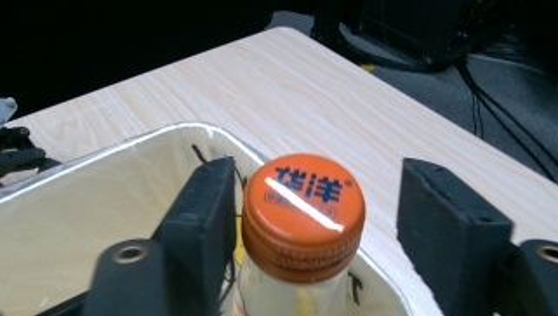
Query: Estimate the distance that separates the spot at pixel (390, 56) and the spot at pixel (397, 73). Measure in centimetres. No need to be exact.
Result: around 12 centimetres
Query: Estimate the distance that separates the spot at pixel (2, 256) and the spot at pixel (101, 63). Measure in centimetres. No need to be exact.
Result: around 111 centimetres
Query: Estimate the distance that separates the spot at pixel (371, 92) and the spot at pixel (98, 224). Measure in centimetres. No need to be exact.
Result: around 37 centimetres
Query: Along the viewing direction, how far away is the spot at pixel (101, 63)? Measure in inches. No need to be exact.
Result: around 45 inches
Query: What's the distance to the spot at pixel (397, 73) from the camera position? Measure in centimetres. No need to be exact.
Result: around 166 centimetres
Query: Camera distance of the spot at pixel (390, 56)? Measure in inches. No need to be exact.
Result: around 68 inches
